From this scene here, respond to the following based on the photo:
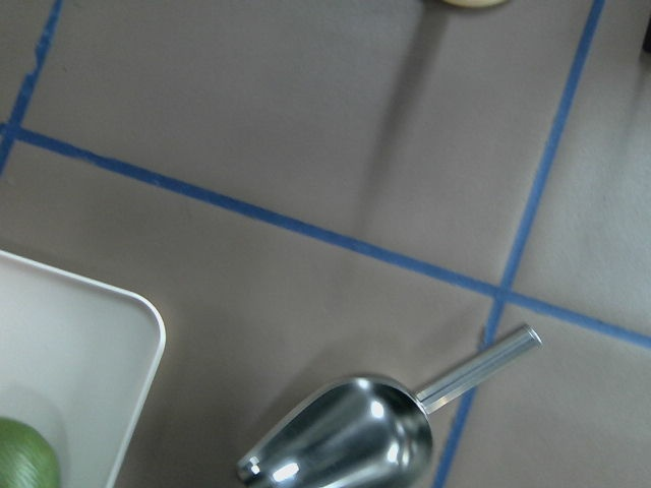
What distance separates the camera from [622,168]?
0.395 m

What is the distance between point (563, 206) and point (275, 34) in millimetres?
273

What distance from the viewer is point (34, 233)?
13.94 inches

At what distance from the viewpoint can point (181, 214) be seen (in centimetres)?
36.4

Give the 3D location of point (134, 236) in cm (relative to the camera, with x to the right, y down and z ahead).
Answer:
(-14.7, -0.5, 36.1)

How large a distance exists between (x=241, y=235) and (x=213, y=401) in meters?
0.131

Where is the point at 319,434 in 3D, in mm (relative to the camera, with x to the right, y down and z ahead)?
(-5, 139, 341)

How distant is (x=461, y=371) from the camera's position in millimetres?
332

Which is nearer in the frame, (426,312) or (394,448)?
(394,448)

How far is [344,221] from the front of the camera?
375 mm

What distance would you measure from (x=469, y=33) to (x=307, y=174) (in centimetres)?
17.7

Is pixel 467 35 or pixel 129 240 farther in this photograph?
pixel 467 35

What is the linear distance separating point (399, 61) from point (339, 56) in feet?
0.160

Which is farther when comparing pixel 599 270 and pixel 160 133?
pixel 599 270

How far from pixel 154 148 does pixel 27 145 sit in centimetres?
9.3

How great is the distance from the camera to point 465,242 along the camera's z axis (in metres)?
0.383

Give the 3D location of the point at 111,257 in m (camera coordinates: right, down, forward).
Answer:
(-0.164, 0.012, 0.359)

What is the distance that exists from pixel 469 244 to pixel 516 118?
112mm

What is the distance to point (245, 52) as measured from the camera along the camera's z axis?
1.211 feet

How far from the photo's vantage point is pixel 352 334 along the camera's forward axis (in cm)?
37.5

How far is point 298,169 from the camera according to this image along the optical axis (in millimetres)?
372
